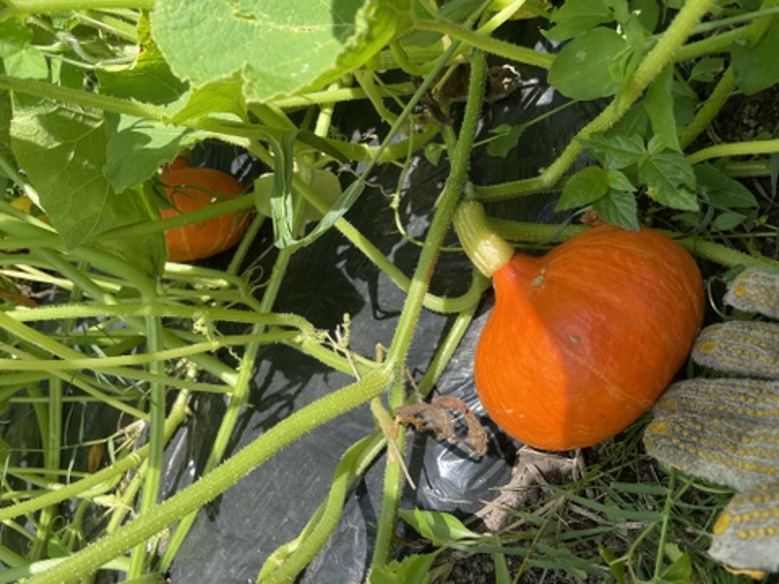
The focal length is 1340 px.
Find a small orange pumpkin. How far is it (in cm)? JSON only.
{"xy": [588, 336], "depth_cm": 87.8}
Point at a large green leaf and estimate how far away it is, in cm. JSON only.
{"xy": [78, 177], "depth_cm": 98.5}
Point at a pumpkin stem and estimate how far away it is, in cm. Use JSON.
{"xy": [481, 239], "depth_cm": 94.9}
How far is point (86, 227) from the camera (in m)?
0.993
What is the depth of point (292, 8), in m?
0.760
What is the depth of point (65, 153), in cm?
97.5
